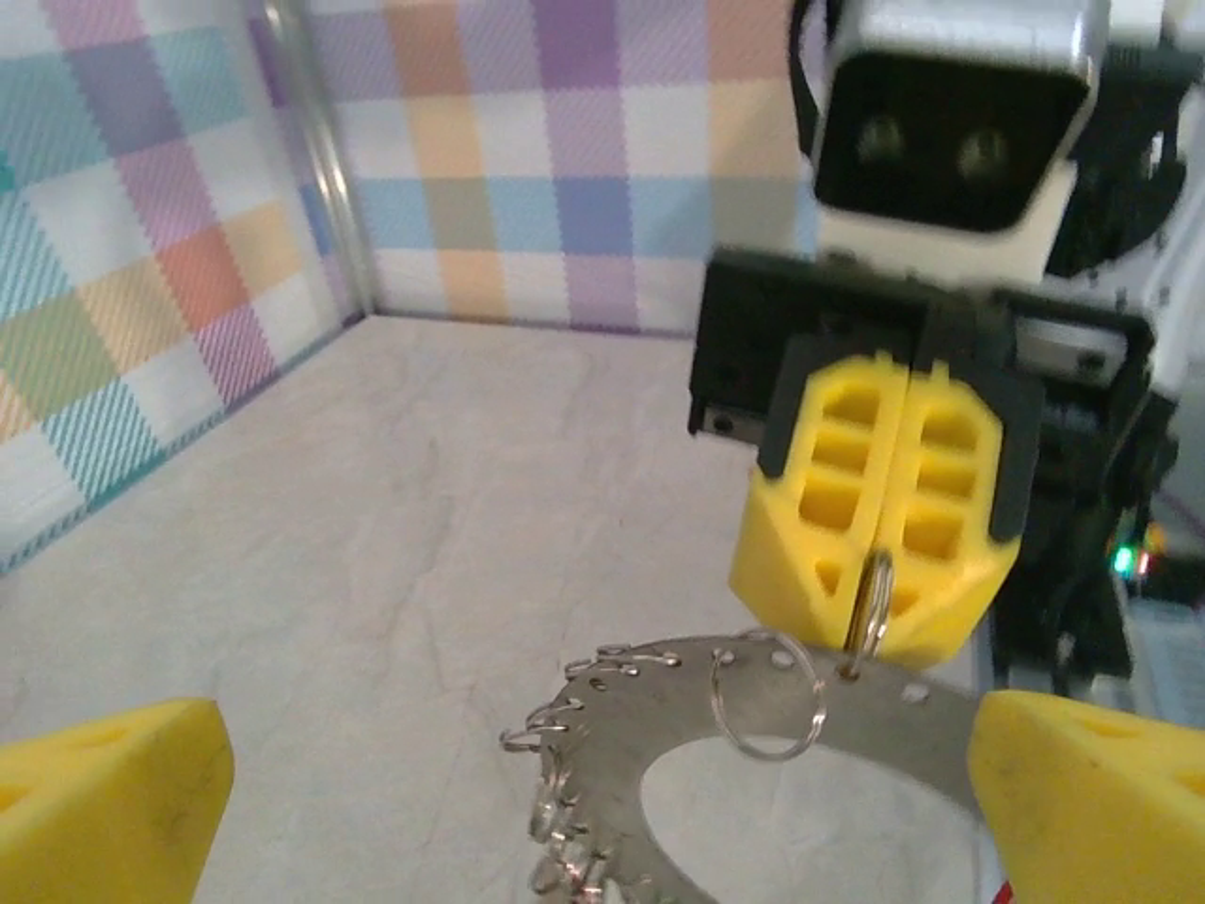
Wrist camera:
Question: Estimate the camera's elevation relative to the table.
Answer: 36.8 centimetres

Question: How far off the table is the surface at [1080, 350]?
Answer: 28.2 centimetres

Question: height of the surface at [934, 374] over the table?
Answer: 28.8 centimetres

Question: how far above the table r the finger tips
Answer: 28.6 centimetres

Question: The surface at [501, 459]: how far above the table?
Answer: 0.0 centimetres

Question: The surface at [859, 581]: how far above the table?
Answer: 26.8 centimetres

